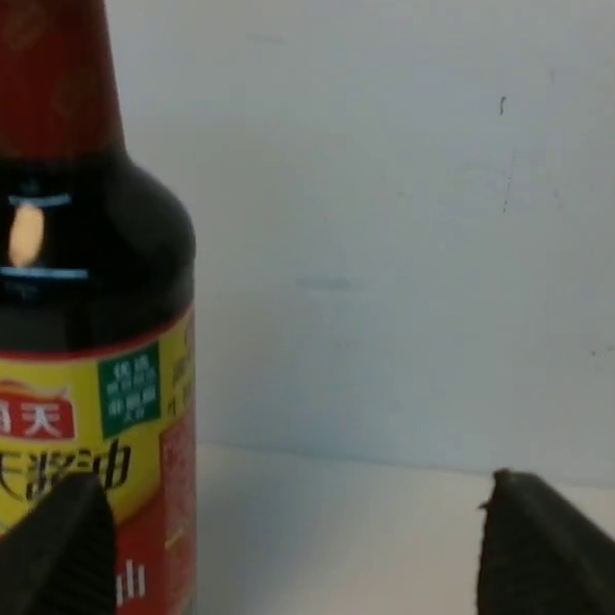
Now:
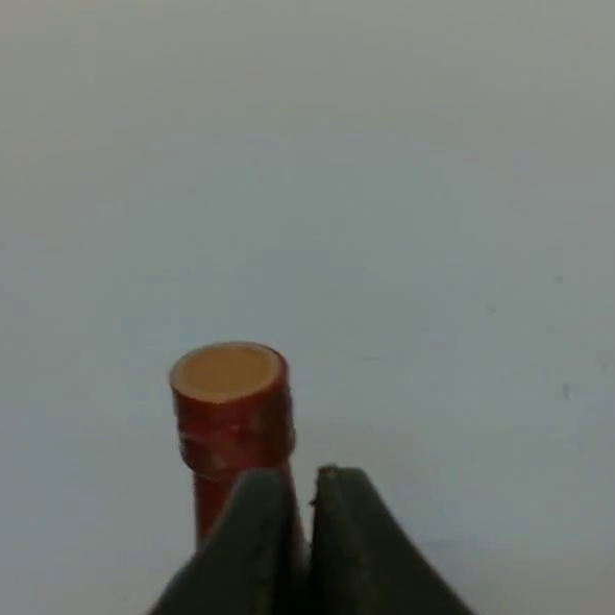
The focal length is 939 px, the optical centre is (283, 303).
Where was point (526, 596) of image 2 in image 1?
[432, 360]
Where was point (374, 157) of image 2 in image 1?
out of view
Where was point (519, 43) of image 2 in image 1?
out of view
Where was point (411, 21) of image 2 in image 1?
out of view
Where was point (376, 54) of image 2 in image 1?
out of view
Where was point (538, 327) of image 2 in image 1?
[484, 3]
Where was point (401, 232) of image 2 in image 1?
out of view
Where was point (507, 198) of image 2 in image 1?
out of view
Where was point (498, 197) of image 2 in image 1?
out of view
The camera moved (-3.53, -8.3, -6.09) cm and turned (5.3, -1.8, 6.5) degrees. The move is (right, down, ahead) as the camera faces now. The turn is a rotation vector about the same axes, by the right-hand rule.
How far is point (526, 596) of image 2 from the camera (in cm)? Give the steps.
Match in image 1: (432, 360)
Lens distortion: small
Corrected for the turn = (432, 360) rotated by (-5.3, 1.8, -6.5) degrees = (474, 429)
Disparity in y = 429 - 596 = -167 px
Pixels from centre = 429 - 303 = 126 px
Depth = (focal length * move down - pixels from centre * move ahead) / disparity = (939 * (-8.3) - 126 * (-6.09)) / (-167) = (-7793.7 - (-767.34)) / (-167) = -7026.36 / (-167) = 42.1 cm
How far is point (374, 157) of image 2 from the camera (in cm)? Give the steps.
Match in image 1: out of view, so can't triangulate
Estimated depth: about 33.8 cm
